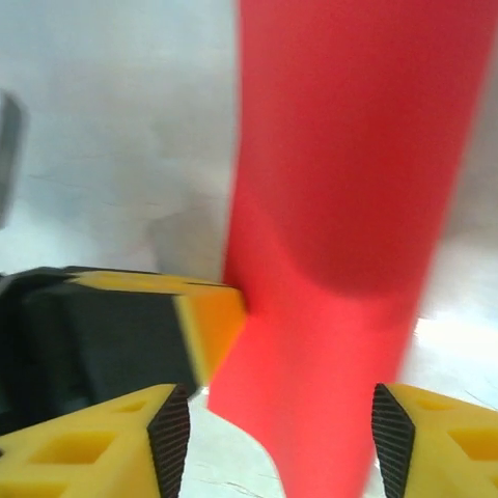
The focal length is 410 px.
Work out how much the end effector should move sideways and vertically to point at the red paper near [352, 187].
2.4 cm to the right, 3.1 cm up
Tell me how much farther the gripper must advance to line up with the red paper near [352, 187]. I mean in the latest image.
approx. 6.5 cm
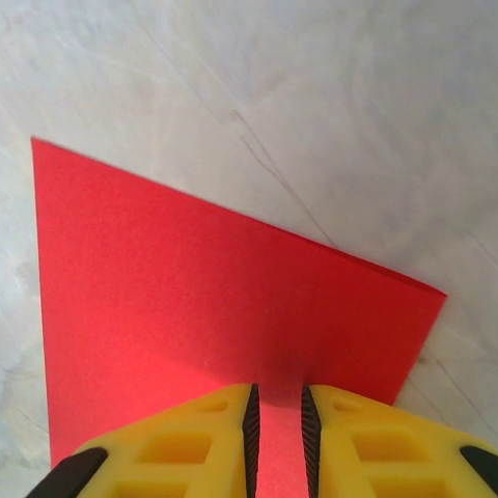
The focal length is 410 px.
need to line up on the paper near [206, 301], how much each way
1.7 cm to the left, 2.1 cm up
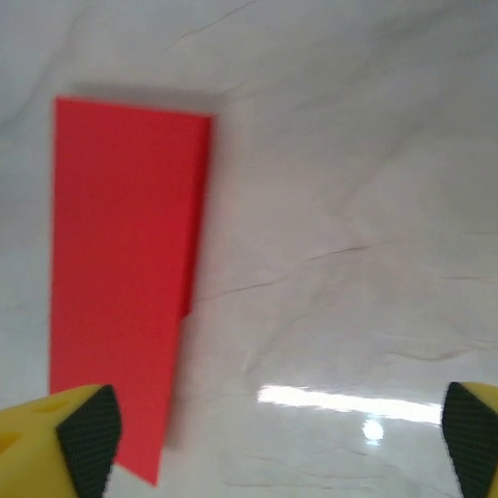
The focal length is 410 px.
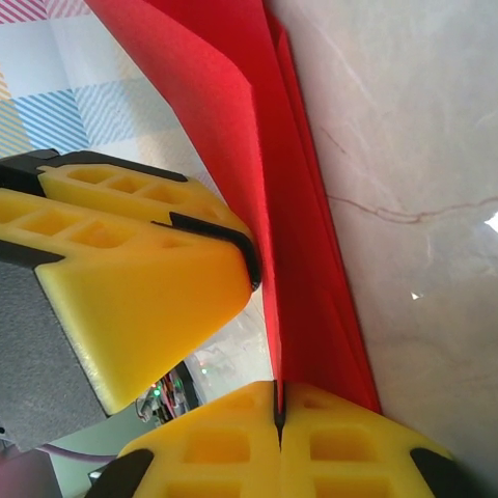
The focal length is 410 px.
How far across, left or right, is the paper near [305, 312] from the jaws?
0.5 cm to the right
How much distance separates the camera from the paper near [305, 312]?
approx. 7.9 cm
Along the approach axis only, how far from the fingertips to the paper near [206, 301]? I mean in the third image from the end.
approx. 1.0 cm
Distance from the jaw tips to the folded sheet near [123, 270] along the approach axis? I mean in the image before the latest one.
approx. 11.8 cm
